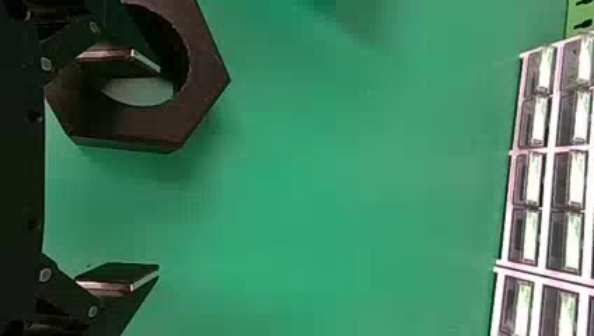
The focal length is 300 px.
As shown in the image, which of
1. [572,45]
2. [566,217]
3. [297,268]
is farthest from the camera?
[572,45]

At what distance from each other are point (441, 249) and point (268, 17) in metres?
0.310

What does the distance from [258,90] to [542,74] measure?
16.86 inches

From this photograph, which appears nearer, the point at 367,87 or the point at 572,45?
the point at 367,87

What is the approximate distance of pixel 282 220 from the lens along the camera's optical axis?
236mm

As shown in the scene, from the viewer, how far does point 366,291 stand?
0.939 ft

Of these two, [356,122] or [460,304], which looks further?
[460,304]

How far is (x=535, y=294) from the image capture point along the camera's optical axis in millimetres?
367

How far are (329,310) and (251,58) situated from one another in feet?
0.715

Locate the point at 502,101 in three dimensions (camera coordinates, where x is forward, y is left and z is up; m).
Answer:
(0.434, -0.295, 0.101)

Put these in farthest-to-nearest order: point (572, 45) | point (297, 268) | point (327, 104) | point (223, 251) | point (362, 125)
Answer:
point (572, 45), point (362, 125), point (327, 104), point (297, 268), point (223, 251)

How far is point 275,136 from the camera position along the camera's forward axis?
236mm

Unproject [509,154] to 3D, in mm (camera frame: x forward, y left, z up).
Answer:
(442, -311, 24)

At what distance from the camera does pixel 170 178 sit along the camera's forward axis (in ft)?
0.632

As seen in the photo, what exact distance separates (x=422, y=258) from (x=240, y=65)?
274 millimetres

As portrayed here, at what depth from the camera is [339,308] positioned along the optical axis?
267 mm

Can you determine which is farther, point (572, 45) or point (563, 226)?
point (572, 45)

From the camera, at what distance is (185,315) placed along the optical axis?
0.638 feet

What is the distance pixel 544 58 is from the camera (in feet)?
1.405

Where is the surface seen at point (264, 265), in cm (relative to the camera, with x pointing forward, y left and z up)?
(22.7, 2.6, -7.1)

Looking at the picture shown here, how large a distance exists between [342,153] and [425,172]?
0.402 ft

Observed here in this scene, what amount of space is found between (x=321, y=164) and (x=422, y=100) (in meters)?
0.159

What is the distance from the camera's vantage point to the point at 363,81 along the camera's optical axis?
28.9 centimetres
